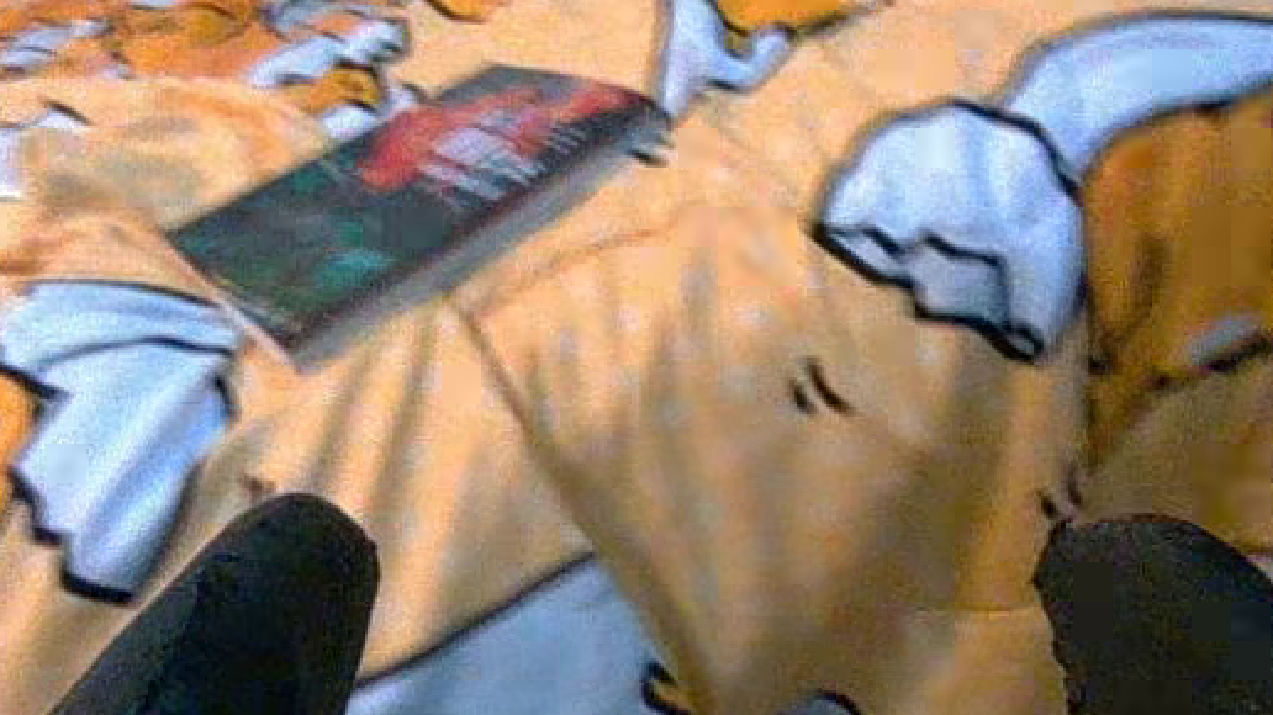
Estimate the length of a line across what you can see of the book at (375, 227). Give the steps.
Physical size ≈ 20.3 cm
Opposite edges: (230, 305), (633, 92)
Size in pixels = sqrt((633 - 230)^2 + (305 - 92)^2) = 456 px
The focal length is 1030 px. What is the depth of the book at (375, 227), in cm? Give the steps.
Depth = focal length * physical size / size in pixels = 1030 * 20.3 / 456 = 45.9 cm
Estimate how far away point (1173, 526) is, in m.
0.091
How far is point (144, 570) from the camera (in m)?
0.352
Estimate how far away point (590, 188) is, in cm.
43.9
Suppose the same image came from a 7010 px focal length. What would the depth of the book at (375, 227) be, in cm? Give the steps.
Depth = focal length * physical size / size in pixels = 7010 * 20.3 / 456 = 312.1 cm
